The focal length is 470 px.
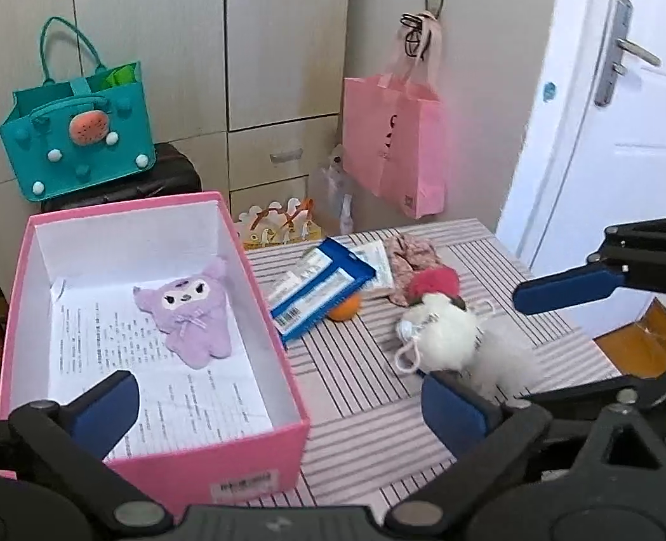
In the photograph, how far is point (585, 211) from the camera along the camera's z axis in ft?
3.204

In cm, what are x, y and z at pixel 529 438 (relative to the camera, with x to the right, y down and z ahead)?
(4.0, 3.3, 8.5)

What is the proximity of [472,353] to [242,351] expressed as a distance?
0.228m

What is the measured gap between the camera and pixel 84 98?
0.765 m

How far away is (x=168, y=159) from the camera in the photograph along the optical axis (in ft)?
3.328

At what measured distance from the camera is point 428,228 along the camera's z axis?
2.246ft

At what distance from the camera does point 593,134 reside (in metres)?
0.836

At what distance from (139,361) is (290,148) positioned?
102.1cm

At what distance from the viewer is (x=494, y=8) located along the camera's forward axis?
0.752m

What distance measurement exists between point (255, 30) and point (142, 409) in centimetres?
99.3

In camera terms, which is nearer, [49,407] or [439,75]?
[49,407]

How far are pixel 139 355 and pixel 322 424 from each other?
0.191 meters

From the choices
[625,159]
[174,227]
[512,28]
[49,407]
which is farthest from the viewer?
[625,159]

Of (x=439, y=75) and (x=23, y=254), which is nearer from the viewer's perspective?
(x=23, y=254)

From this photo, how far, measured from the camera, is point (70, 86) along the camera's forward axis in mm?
855

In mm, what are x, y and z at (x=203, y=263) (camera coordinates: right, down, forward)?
(-146, -8, 523)

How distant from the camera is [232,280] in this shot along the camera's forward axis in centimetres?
45.7
